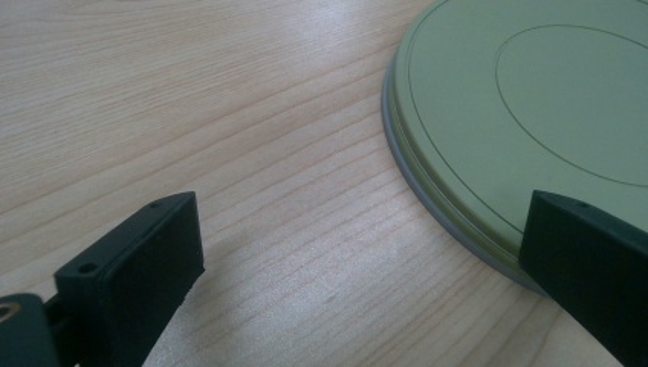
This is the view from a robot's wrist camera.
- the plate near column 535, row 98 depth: 129 millimeters.
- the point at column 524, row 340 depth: 102 millimeters.
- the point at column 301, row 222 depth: 117 millimeters.
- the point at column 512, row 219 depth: 105 millimeters.
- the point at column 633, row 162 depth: 116 millimeters.
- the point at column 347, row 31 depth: 168 millimeters.
